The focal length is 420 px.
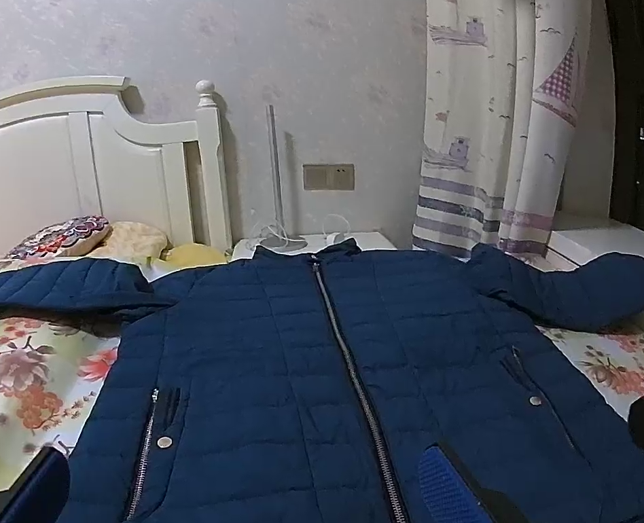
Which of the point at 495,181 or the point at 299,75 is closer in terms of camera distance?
the point at 495,181

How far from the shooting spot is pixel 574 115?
710mm

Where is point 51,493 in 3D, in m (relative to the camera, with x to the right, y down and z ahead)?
(-0.064, 0.055, 0.074)

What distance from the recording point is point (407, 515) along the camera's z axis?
9.48 inches

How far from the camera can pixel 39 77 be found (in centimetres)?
118.5

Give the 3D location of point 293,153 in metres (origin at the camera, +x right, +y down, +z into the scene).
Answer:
(-0.089, -0.373, 1.418)

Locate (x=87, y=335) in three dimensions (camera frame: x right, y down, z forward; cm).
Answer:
(-30.9, 9.2, 48.6)

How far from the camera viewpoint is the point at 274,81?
1.331m

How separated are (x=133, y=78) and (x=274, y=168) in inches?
23.35

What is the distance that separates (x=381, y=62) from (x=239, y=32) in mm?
485

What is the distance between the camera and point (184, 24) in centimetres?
122.1

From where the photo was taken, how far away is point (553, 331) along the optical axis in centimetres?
53.2

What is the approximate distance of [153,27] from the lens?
1.207 meters

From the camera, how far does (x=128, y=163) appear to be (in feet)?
4.281

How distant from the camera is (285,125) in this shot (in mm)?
1384

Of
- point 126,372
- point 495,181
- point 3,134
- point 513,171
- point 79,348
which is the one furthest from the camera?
point 3,134

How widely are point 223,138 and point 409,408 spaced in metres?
1.224

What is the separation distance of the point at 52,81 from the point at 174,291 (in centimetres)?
112.7

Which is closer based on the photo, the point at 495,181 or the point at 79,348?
the point at 79,348

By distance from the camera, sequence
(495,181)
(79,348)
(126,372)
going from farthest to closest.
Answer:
(495,181) > (79,348) > (126,372)

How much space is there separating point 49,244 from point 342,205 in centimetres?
97.3

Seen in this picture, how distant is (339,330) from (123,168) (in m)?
1.146

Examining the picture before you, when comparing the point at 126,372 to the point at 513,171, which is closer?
the point at 126,372
